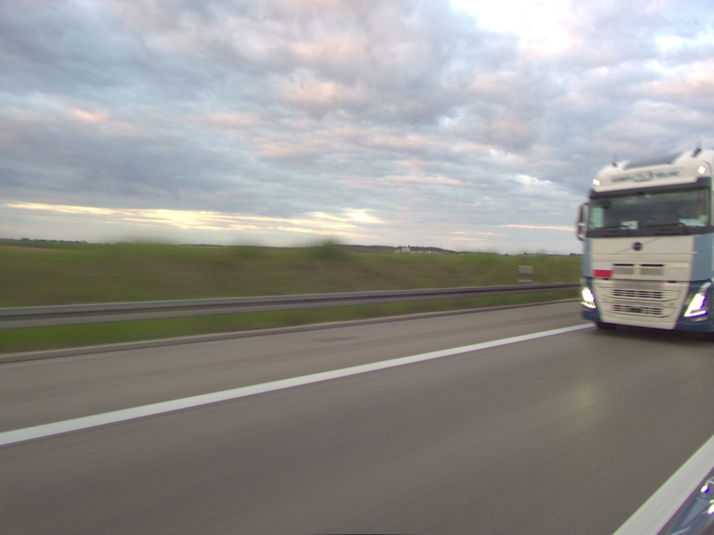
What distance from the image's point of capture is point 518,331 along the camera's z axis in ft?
31.8

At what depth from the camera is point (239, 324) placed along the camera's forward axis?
9.10m

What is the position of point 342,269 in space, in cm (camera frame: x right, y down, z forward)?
(-44, 8, 1392)

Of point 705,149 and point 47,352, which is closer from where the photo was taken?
point 47,352

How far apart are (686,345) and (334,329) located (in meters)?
6.80

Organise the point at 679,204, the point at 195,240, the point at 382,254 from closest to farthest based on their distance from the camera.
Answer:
1. the point at 679,204
2. the point at 195,240
3. the point at 382,254

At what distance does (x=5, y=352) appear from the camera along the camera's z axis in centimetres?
656

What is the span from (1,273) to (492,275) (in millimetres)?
16130

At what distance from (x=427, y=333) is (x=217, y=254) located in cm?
607

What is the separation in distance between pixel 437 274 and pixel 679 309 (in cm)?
893

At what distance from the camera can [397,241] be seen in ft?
53.0

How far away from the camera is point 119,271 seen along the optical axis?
10.0 meters

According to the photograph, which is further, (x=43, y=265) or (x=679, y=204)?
(x=679, y=204)

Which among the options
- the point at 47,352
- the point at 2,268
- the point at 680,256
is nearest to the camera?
the point at 47,352

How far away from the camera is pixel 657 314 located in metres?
8.70

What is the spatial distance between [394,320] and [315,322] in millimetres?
2093

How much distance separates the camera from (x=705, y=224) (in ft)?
27.0

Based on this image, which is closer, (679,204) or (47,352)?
(47,352)

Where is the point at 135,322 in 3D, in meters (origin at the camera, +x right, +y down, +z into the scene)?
(-4.21, 1.00, 8.53)

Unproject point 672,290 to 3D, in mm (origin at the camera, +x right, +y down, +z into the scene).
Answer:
(6083, 428, 8426)

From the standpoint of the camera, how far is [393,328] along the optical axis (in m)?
9.78

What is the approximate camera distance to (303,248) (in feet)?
44.4

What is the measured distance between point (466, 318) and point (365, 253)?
5390mm
